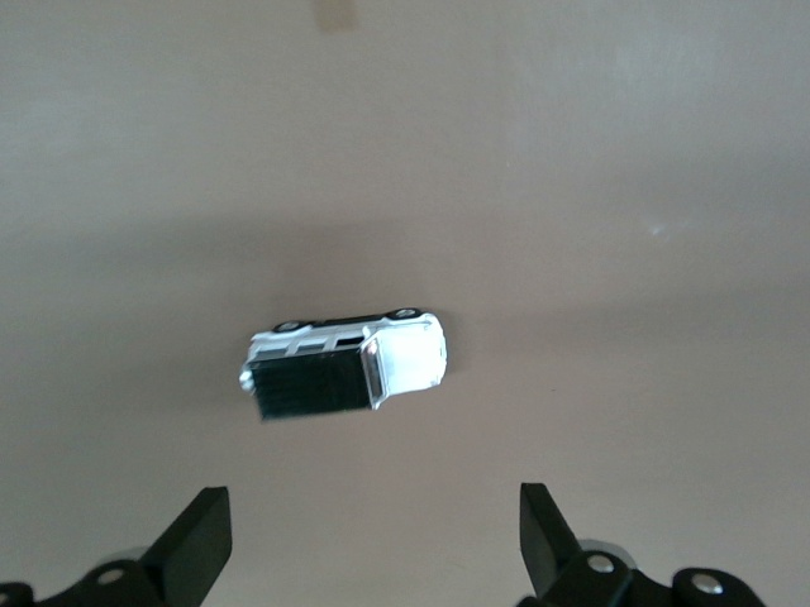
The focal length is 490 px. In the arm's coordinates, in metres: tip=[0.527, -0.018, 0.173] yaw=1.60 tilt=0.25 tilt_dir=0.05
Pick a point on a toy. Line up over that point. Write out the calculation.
Toy: pixel (346, 369)
Spot straight below the gripper: (389, 334)
Gap right in the image ~ -0.024 m
Gap up in the image ~ -0.011 m
Image right, in the arm's axes = (cos(yaw), sin(yaw)) = (cos(1.60), sin(1.60)) = (-0.029, 1.000)
Image up, in the arm's axes = (-sin(yaw), cos(yaw)) = (-1.000, -0.029)
Move = gap right * image right + gap up * image up = -0.024 * (-0.029, 1.000) + (-0.011) * (-1.000, -0.029) = (0.012, -0.024) m
Goal = tip + move = (0.527, -0.018) + (0.012, -0.024) = (0.539, -0.042) m
Length of the move = sqrt(0.012**2 + (-0.024)**2) = 0.027 m
Lined up before moving (within 0.02 m)? 0.027 >= 0.02, so no
